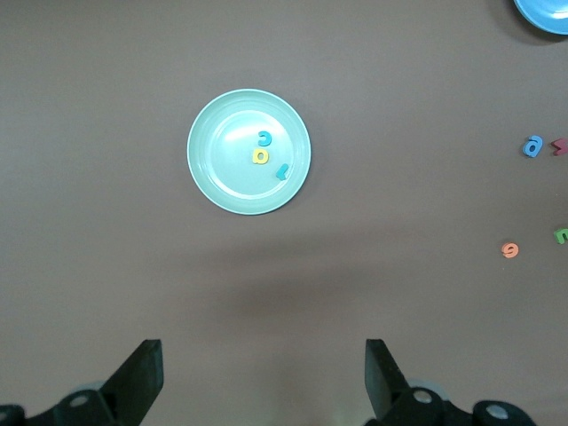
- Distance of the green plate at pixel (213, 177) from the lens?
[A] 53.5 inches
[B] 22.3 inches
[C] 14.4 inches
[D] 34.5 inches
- B
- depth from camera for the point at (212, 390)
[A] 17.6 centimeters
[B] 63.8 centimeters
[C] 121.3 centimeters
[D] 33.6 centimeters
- B
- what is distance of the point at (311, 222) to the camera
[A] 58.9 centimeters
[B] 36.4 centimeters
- A
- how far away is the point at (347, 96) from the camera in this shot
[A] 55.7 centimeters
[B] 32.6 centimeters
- A
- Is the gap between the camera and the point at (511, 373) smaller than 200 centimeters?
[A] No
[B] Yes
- B
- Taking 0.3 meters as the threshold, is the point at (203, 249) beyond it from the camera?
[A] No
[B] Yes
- B
